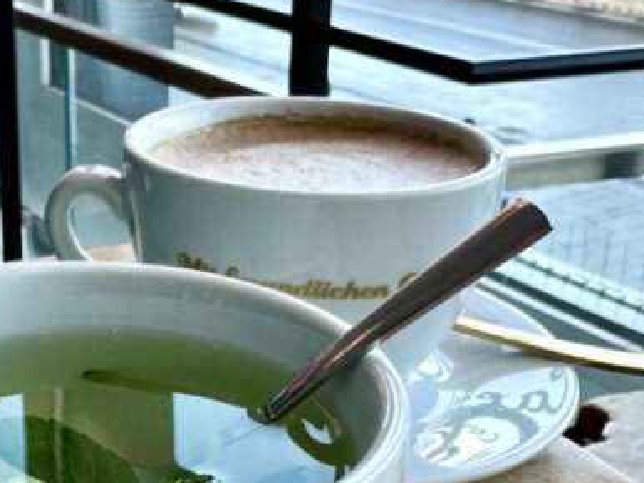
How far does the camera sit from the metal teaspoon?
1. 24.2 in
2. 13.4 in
2. 13.4 in
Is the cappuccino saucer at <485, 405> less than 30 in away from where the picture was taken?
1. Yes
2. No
1. Yes
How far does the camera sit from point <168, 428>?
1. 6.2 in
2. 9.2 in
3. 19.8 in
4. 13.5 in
4. 13.5 in
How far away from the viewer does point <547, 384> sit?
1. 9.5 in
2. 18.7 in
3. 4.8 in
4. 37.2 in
2. 18.7 in
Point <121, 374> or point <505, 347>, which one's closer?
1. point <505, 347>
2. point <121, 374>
2. point <121, 374>
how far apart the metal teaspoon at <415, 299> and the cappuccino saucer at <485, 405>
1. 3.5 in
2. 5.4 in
2. 5.4 in
